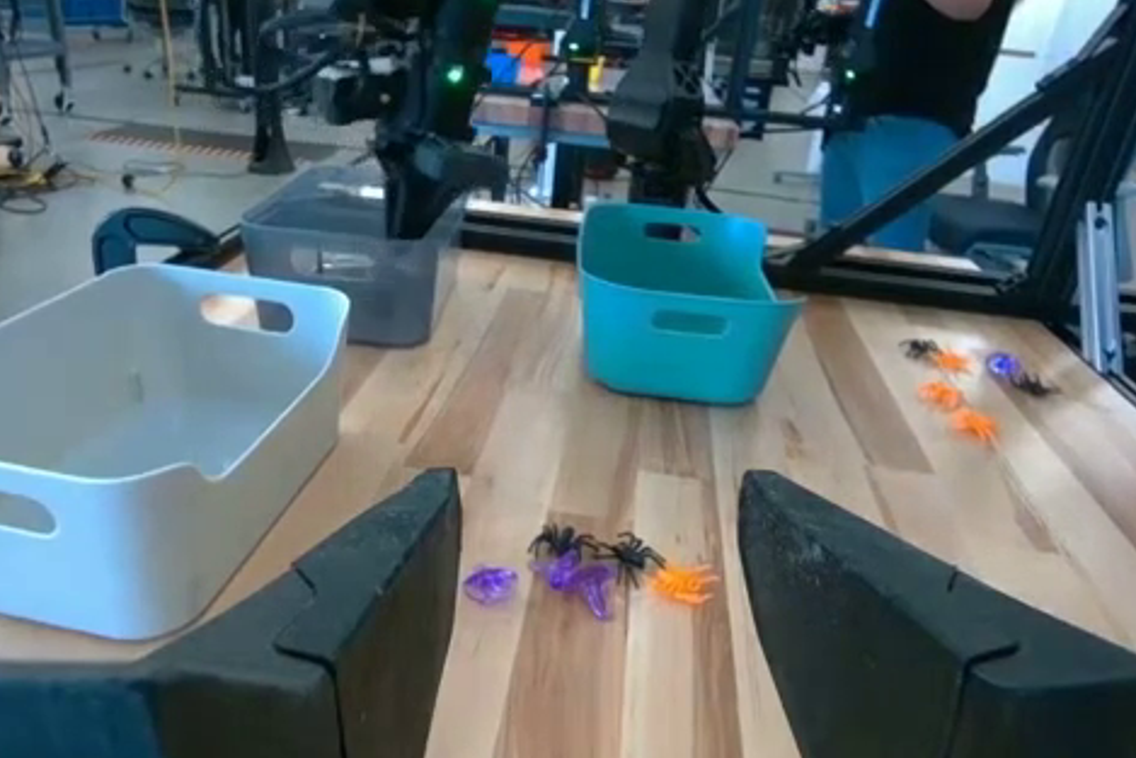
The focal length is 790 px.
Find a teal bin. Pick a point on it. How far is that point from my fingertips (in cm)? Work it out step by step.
Where the fingertips would meet: at (609, 513), depth ≈ 11.0 cm
Teal bin: at (689, 320), depth ≈ 48.4 cm
Forward = object depth − fingertip depth = 48.4 − 11.0 = 37.4 cm
Right of the fingertips ≈ 8.4 cm
Down from the fingertips ≈ -5.3 cm
Straight-line distance = √(forward² + right² + down²) = √(37.4² + 8.4² + (-5.3)²) = 38.7 cm
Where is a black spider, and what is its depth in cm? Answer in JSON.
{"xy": [630, 550], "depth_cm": 37.4}
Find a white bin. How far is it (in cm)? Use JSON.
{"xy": [85, 456], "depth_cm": 40.6}
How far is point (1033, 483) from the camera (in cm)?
46.3
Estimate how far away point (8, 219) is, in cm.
340.2
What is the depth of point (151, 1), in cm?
484.8
